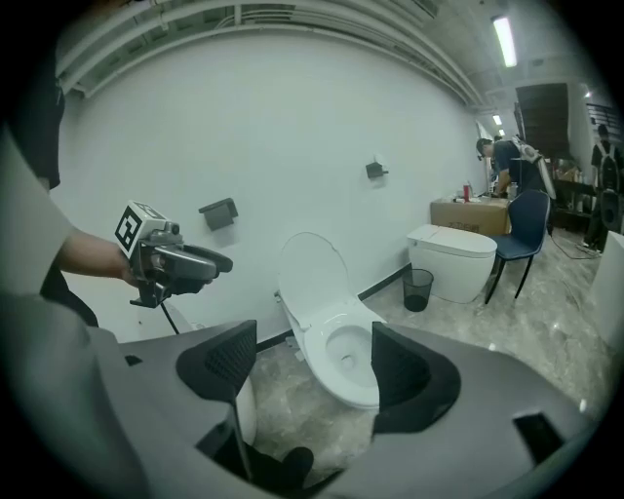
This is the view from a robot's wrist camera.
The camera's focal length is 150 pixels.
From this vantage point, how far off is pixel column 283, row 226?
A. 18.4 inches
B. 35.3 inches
B
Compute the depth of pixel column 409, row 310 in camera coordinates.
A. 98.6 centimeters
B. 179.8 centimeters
A
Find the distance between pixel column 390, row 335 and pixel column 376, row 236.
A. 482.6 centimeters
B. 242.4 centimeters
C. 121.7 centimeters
C
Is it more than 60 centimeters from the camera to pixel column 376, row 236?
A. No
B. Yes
B
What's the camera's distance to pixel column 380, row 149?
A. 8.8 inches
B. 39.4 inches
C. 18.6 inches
B
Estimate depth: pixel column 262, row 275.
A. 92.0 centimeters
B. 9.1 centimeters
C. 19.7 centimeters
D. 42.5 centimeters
A
